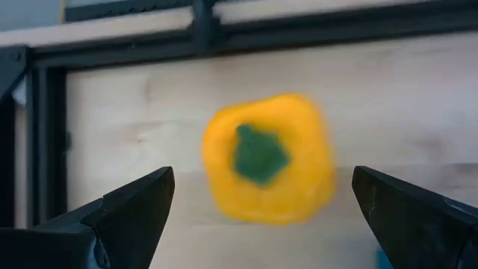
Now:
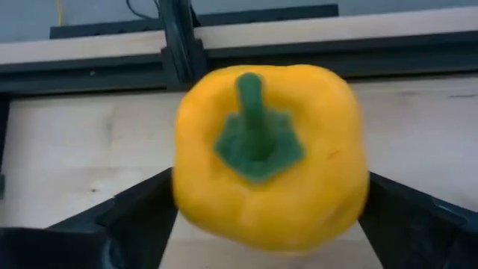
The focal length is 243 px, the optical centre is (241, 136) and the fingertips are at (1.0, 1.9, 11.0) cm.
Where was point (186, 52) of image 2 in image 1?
[209, 26]
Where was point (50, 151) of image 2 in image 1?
[103, 111]
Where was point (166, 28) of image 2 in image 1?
[194, 4]
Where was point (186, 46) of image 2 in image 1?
[209, 21]
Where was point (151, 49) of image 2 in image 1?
[180, 26]
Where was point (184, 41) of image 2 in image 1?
[208, 18]
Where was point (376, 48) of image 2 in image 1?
[360, 15]
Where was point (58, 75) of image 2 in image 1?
[106, 49]
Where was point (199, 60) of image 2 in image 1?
[219, 32]
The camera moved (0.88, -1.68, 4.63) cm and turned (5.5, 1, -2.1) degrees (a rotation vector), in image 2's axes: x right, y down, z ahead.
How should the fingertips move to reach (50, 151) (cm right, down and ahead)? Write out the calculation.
In image 1: (103, 111)
Lens distortion: small
Without the rotation = (103, 111) rotated by (-5.5, -1, 2.1) degrees = (99, 129)
Shift in x = 99 − 50 = 49 px
Pixels from centre = 99 − 241 = -142 px
Depth = (focal length × move right − pixels from centre × move ahead) ÷ shift = (243 × 0.88 − (-142) × 4.63) ÷ 49 = (213.84 − (-657.46)) ÷ 49 = 871.3 ÷ 49 = 17.8 cm
Right of the camera ≈ -14.2 cm
Down from the camera ≈ 1.1 cm
Offset = (right, down, depth) − fingertips = (-14.2, 1.1, 17.8) − (1.0, 1.9, 11.0) = (-15.2, -0.8, 6.8) cm
Between the fingers? no
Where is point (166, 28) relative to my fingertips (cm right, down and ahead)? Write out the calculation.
In image 1: (194, 4)
Lens distortion: small
Without the rotation = (194, 4) rotated by (-5.5, -1, 2.1) degrees = (196, 31)
Shift in x = 196 − 166 = 30 px
Pixels from centre = 196 − 241 = -45 px
Depth = (focal length × move right − pixels from centre × move ahead) ÷ shift = (243 × 0.88 − (-45) × 4.63) ÷ 30 = (213.84 − (-208.35)) ÷ 30 = 422.19 ÷ 30 = 14.1 cm
Right of the camera = (x − centre x) × depth ÷ focal length = (166 − 241) × 14.1 ÷ 243 = -4.4 cm
Down from the camera = (y − centre y) × depth ÷ focal length = (28 − 136) × 14.1 ÷ 243 = -6.3 cm
Offset = (right, down, depth) − fingertips = (-4.4, -6.3, 14.1) − (1.0, 1.9, 11.0) = (-5.4, -8.2, 3.1) cm
Between the fingers? no
